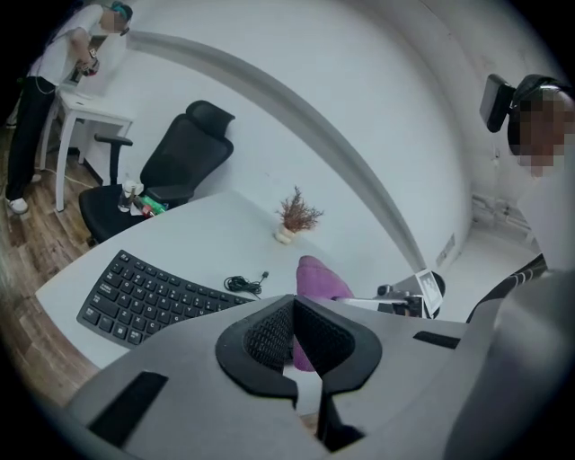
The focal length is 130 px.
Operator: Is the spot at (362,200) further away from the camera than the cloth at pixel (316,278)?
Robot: Yep.
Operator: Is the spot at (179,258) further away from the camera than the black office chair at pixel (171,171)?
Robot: Nope.
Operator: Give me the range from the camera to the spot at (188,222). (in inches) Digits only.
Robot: 12.8
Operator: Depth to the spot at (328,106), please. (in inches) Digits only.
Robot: 25.4
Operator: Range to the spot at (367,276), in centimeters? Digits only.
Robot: 136.7
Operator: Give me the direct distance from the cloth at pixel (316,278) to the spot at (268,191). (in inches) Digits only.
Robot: 33.4
